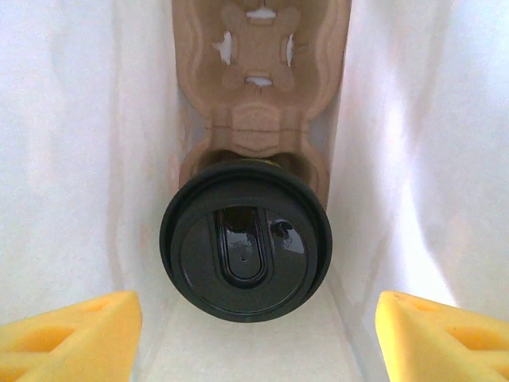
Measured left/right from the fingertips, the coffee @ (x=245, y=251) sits 0.6 centimetres left.
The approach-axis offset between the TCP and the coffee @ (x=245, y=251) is 5.2 centimetres.
